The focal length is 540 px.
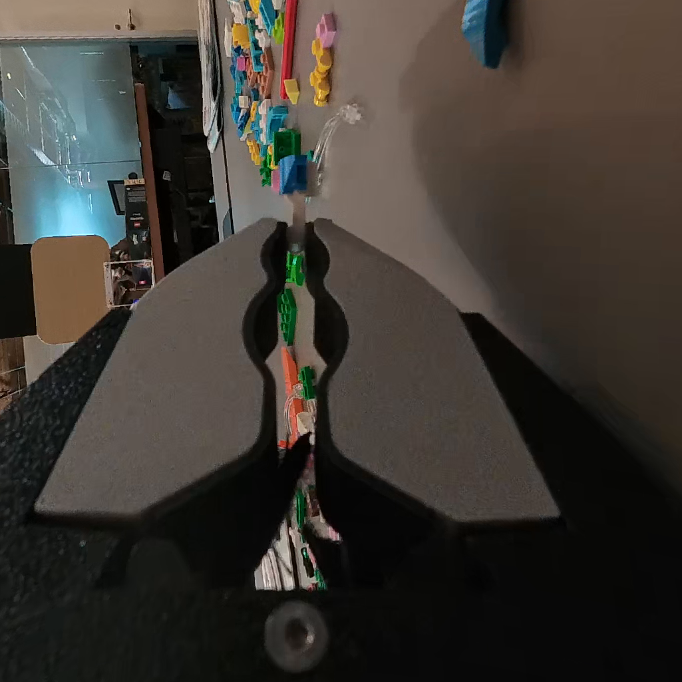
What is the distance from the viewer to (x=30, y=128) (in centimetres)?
353.4

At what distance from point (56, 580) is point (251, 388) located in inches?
1.32

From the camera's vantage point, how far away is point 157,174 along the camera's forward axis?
1.698 m

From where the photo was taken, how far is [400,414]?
0.262 ft

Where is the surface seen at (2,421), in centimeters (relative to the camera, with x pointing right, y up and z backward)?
(-4.7, -1.1, -7.3)

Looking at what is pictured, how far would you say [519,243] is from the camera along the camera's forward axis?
0.334 ft

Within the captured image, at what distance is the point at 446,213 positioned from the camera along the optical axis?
0.409 ft

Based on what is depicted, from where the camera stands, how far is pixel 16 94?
348.1 cm

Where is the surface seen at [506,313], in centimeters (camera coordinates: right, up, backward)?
(3.2, 0.7, -11.0)

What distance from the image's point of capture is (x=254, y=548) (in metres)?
0.152

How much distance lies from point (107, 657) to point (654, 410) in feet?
0.242

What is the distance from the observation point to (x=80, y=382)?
0.259ft

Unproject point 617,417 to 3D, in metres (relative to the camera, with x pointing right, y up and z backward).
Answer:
(0.041, -0.010, -0.088)

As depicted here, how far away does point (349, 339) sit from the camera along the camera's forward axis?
91mm
